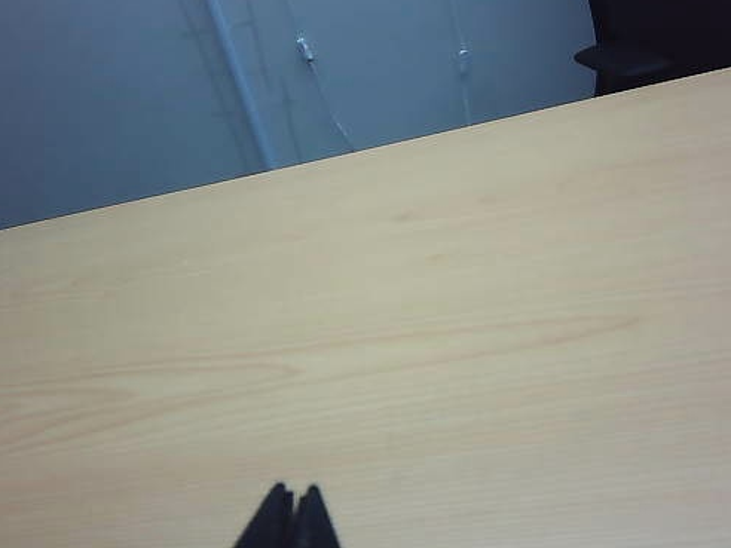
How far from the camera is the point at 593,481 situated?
281 mm

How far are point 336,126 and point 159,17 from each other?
0.551 metres

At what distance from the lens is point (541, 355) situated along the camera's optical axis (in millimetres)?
356

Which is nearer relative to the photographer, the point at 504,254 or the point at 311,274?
the point at 504,254

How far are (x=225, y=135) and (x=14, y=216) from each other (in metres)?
0.720

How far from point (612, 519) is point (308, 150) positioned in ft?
5.784

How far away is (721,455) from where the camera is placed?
0.275 metres

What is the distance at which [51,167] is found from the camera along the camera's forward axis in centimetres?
200.0

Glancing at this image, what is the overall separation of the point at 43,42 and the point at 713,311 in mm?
1925

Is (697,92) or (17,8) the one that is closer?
(697,92)

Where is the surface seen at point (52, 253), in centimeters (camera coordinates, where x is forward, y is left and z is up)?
(70.1, 32.4, 2.2)

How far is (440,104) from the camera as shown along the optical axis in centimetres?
182.5

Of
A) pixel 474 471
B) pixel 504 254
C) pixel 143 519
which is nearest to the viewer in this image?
pixel 474 471

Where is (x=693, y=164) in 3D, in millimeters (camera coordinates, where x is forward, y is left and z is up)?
(493, -238, 80)

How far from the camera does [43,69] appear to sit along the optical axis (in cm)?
186.0

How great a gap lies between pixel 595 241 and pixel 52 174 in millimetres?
1931

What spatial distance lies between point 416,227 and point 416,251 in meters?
0.037

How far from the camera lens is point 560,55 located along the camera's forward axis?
172.9cm

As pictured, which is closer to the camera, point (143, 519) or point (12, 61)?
point (143, 519)

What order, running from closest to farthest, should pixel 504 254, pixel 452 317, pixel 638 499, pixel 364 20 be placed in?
1. pixel 638 499
2. pixel 452 317
3. pixel 504 254
4. pixel 364 20

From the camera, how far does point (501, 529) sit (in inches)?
10.77

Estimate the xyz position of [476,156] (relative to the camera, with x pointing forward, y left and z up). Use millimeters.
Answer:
(620, -102, 108)

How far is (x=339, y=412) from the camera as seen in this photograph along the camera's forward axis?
1.185ft
